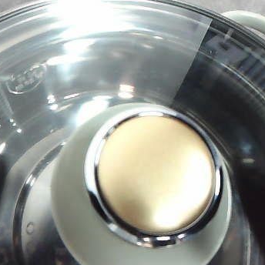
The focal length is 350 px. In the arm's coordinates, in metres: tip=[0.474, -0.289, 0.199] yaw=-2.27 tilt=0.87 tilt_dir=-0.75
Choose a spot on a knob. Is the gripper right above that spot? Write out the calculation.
Knob: at (148, 189)
Going straight down, the gripper lands at: (118, 163)
Error right in the picture: about 0.009 m
Error up in the picture: about -0.014 m
Picture right, in the arm's axes = (cos(yaw), sin(yaw)) = (cos(-2.27), sin(-2.27)) = (-0.644, -0.765)
Picture up, in the arm's axes = (-sin(yaw), cos(yaw)) = (0.765, -0.644)
Move = error right * picture right + error up * picture up = 0.009 * (-0.644, -0.765) + (-0.014) * (0.765, -0.644) = (-0.017, 0.002) m
Target = tip + move = (0.474, -0.289) + (-0.017, 0.002) = (0.457, -0.287) m
Distance to move = sqrt((-0.017)^2 + 0.002^2) = 0.017 m
Lined up (within 0.02 m)? 0.017 < 0.02, so yes
